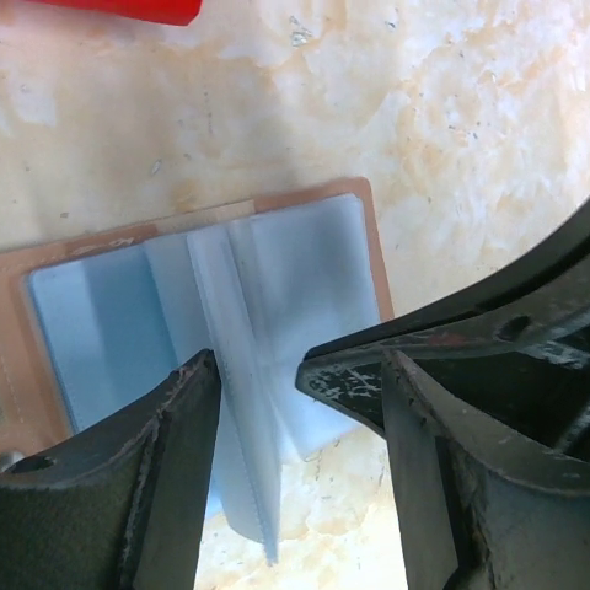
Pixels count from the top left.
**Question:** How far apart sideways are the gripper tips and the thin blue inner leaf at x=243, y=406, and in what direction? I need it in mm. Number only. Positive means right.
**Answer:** -20

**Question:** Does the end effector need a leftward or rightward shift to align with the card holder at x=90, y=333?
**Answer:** left

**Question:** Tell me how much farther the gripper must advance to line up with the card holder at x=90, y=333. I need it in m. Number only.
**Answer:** 0.017

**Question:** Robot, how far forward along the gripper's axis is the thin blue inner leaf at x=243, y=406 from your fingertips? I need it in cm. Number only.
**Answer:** 0.9

